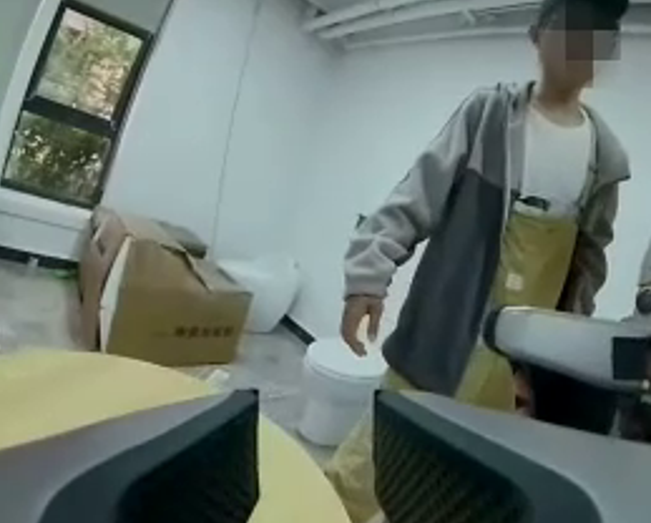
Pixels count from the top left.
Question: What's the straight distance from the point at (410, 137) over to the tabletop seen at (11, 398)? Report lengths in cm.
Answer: Approximately 258.1 cm.

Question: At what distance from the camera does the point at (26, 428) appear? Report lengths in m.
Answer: Approximately 0.397 m.

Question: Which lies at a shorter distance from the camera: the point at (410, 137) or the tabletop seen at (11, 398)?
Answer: The tabletop seen at (11, 398).

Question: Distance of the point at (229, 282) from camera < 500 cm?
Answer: Yes.

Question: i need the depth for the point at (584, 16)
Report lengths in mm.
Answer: Approximately 564 mm.

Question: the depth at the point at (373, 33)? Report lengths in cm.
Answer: Approximately 292.7 cm.

